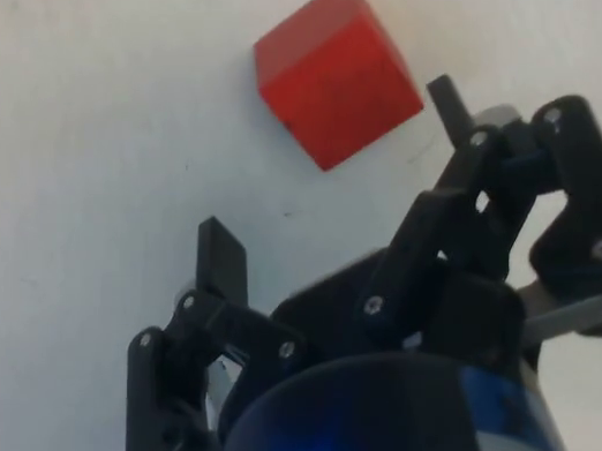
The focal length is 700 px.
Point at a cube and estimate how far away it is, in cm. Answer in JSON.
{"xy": [338, 72], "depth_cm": 27.0}
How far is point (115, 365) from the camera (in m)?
0.440
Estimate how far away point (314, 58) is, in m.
0.266
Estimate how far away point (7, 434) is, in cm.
48.2
